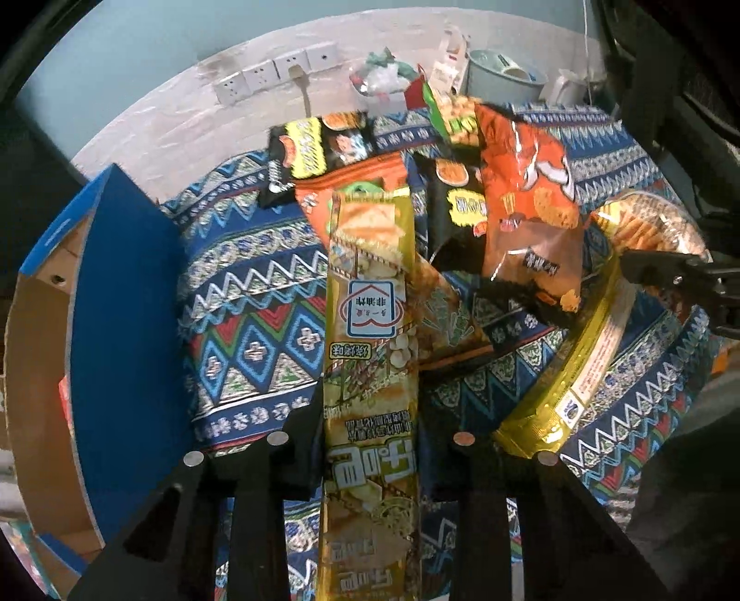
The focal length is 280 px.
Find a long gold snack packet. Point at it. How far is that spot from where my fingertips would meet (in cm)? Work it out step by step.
Where the fingertips would meet: at (367, 385), depth ~ 13.1 cm
Long gold snack packet: at (366, 276), depth ~ 11.0 cm
Ahead = object depth - fingertip depth = 11.0 - 13.1 = -2.1 cm
Right of the fingertips ~ -0.1 cm
Down from the fingertips ~ -4.8 cm
Distance = sqrt(ahead**2 + right**2 + down**2) = sqrt((-2.1)**2 + (-0.1)**2 + (-4.8)**2) = 5.2 cm
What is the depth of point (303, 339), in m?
0.184
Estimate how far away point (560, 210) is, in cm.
13.5
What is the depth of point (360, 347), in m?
0.100
